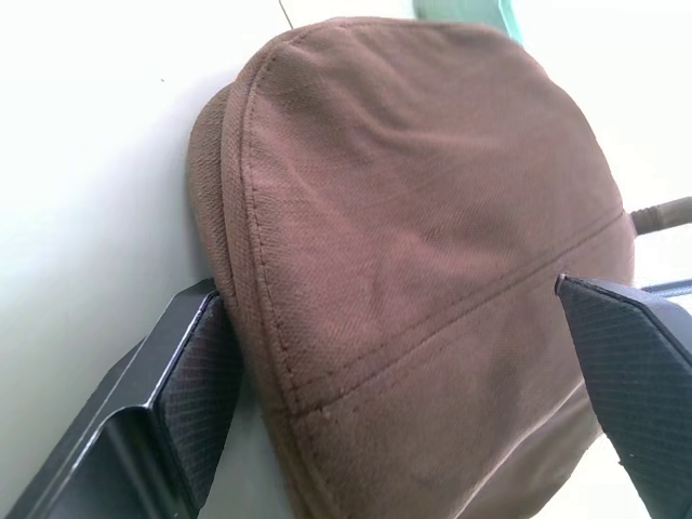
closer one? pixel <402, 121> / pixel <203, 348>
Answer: Pixel <203, 348>
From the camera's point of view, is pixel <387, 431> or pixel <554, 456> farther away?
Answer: Pixel <554, 456>
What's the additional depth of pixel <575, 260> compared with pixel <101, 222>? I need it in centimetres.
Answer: 5.5cm
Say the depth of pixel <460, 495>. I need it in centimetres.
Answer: 9.0cm
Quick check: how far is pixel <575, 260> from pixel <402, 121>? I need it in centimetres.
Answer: 7.8cm
